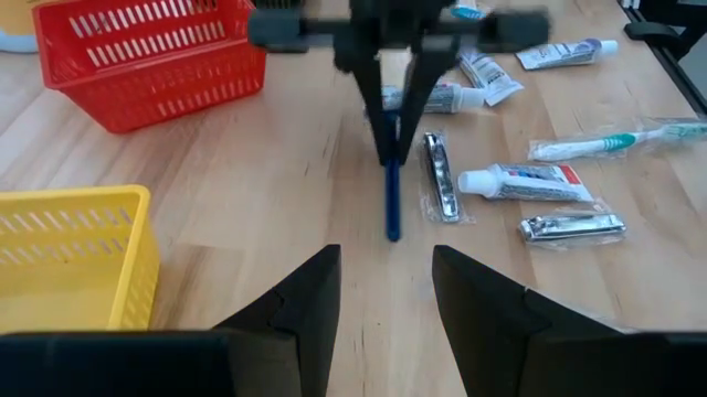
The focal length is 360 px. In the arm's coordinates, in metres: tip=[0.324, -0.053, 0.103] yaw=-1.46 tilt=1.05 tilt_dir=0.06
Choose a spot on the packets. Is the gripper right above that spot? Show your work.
Packets: at (439, 174)
Where the gripper would land: (360, 364)
Error right in the image ≈ 0.059 m
Error up in the image ≈ 0.128 m
Image right, in the arm's axes = (cos(yaw), sin(yaw)) = (cos(-1.46), sin(-1.46)) = (0.111, -0.994)
Image up, in the arm's axes = (-sin(yaw), cos(yaw)) = (0.994, 0.111)
Move = error right × image right + error up × image up = 0.059 × (0.111, -0.994) + 0.128 × (0.994, 0.111) = (0.134, -0.044) m
Target = tip + move = (0.324, -0.053) + (0.134, -0.044) = (0.458, -0.097) m
Distance to move = √(0.134² + (-0.044)²) = 0.141 m
Lined up (within 0.02 m)? 0.141 ≥ 0.02, so no
